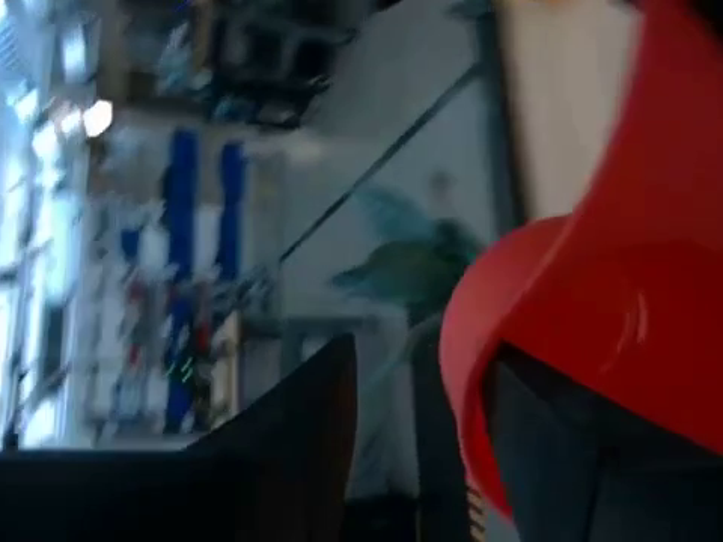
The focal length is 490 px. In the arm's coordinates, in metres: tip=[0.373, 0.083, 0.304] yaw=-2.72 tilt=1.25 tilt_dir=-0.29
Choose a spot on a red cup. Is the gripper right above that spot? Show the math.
Red cup: at (637, 347)
Going straight down, the gripper lands at: (654, 374)
Error right in the image ≈ -0.002 m
Error up in the image ≈ 0.008 m
Image right, in the arm's axes = (cos(yaw), sin(yaw)) = (cos(-2.72), sin(-2.72)) = (-0.912, -0.409)
Image up, in the arm's axes = (-sin(yaw), cos(yaw)) = (0.409, -0.912)
Move = error right × image right + error up × image up = -0.002 × (-0.912, -0.409) + 0.008 × (0.409, -0.912) = (0.005, -0.006) m
Goal = tip + move = (0.373, 0.083) + (0.005, -0.006) = (0.378, 0.077) m
Length of the move = √(0.005² + (-0.006)²) = 0.008 m
Lined up (within 0.02 m)? 0.008 < 0.02, so yes
